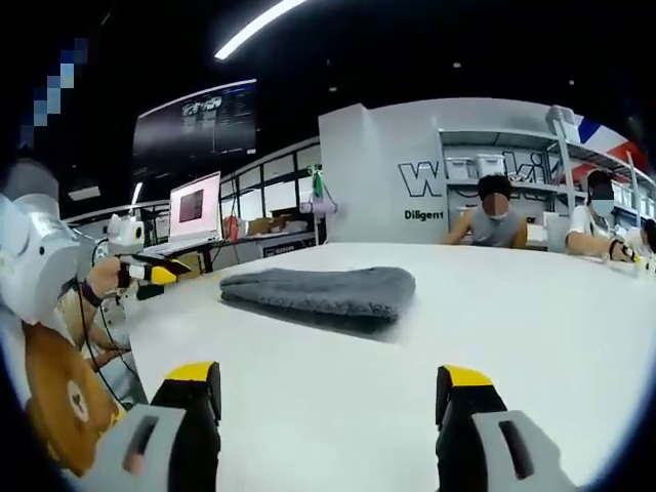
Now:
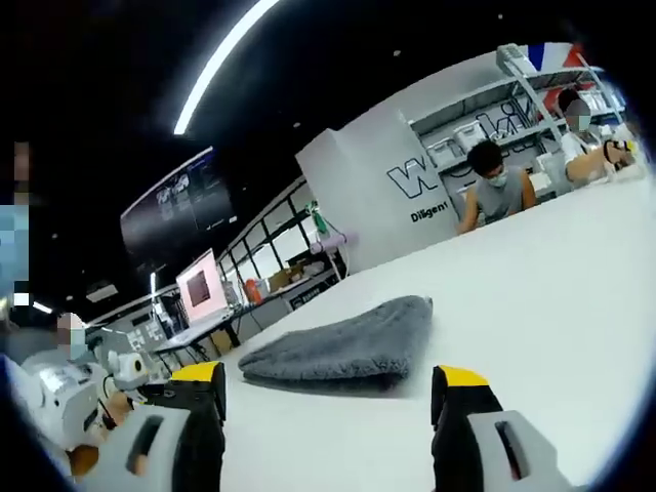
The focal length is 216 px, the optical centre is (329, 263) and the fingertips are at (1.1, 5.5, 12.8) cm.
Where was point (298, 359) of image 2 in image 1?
[288, 289]
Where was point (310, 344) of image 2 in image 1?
[300, 281]
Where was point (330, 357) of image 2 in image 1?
[322, 294]
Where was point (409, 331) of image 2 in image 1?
[401, 291]
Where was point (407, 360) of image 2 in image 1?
[398, 309]
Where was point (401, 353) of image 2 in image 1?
[393, 303]
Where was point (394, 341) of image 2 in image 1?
[387, 295]
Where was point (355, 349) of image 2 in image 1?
[348, 293]
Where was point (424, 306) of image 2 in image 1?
[411, 280]
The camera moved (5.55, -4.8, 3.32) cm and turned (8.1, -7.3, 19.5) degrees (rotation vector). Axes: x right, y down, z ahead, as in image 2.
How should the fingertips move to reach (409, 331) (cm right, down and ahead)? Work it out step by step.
Same point in image 1: (401, 291)
Lens distortion: too large to triangulate
Estimated depth ≈ 25.5 cm
Right of the camera ≈ 10.3 cm
Down from the camera ≈ 8.8 cm
Offset = (right, down, depth) - fingertips = (10.3, 8.8, 25.5) - (1.1, 5.5, 12.8) = (9.2, 3.3, 12.7) cm
Would closing now pinch that exact spot? no
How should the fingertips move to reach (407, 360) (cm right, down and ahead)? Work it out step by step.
Same point in image 1: (398, 309)
Lens distortion: too large to triangulate
Estimated depth ≈ 20.0 cm
Right of the camera ≈ 8.2 cm
Down from the camera ≈ 10.2 cm
Offset = (right, down, depth) - fingertips = (8.2, 10.2, 20.0) - (1.1, 5.5, 12.8) = (7.1, 4.7, 7.2) cm
Would closing now pinch that exact spot? no
